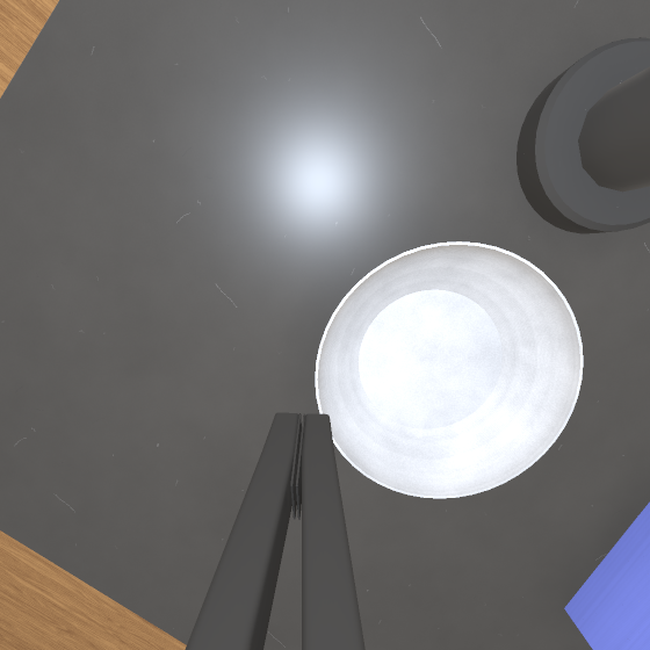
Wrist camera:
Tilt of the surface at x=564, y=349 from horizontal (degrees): 62
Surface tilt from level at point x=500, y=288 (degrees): 47
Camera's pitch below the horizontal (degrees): 79
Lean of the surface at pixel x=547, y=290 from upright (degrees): 22
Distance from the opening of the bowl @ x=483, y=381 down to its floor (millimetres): 30
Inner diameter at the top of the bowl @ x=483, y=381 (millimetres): 134
